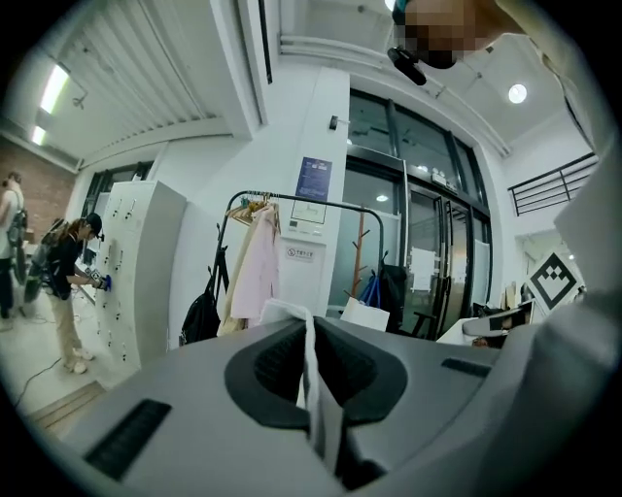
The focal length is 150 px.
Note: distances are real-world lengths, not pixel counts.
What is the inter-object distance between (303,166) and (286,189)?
31.2 centimetres

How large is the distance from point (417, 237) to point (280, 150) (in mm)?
2064

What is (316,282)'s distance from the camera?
128.3 centimetres

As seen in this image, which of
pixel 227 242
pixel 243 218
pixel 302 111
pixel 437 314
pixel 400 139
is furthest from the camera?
pixel 400 139

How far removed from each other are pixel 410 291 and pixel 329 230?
143.2 centimetres

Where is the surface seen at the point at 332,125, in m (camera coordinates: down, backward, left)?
(-1.388, -1.418, -0.272)

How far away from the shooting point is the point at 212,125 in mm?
1288

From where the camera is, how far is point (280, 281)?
4.146ft

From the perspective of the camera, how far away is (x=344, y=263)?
5.539ft

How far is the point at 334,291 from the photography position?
1.648m

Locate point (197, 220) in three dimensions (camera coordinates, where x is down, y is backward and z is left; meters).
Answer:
(-0.240, -1.236, 1.097)

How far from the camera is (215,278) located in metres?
0.833

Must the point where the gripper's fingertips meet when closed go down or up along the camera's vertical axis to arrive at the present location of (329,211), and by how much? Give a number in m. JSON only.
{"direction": "up", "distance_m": 0.370}

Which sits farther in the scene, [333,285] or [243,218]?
[333,285]

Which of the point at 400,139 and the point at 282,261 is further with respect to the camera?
the point at 400,139

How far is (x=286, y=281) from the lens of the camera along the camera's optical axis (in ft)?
4.156

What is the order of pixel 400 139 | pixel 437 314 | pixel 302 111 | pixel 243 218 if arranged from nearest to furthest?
1. pixel 243 218
2. pixel 302 111
3. pixel 437 314
4. pixel 400 139

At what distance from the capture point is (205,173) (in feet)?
4.274

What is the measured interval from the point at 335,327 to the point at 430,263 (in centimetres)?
240.0

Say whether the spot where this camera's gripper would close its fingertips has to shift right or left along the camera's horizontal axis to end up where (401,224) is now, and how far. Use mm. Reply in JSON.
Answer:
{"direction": "right", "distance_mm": 1218}

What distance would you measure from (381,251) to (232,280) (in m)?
0.872

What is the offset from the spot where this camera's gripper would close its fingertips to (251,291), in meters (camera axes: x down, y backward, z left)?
(0.148, -0.484, 0.258)

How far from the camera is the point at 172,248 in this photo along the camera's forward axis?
3.667 feet

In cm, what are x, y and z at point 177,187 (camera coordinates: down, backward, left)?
(-64.5, -125.8, 148.0)

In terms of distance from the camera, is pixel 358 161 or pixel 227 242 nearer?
pixel 227 242

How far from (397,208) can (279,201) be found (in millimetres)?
1623

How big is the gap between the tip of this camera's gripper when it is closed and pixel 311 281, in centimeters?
120.4
